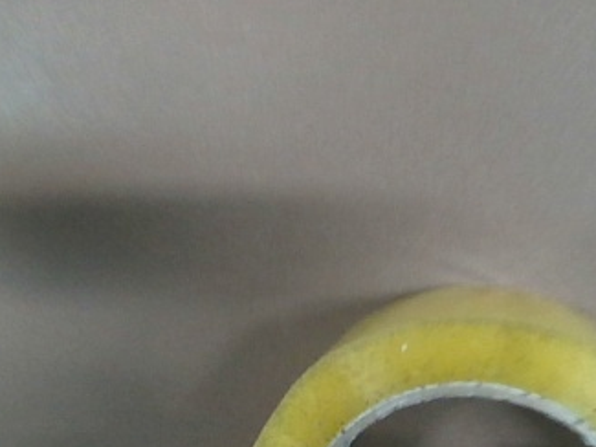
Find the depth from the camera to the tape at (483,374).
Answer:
About 151 millimetres.
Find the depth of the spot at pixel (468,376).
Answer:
About 152 millimetres.
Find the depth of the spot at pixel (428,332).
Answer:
About 157 millimetres.
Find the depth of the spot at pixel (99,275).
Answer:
About 225 millimetres.
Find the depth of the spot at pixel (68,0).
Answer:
About 223 millimetres.
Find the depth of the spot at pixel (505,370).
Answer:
About 150 millimetres.
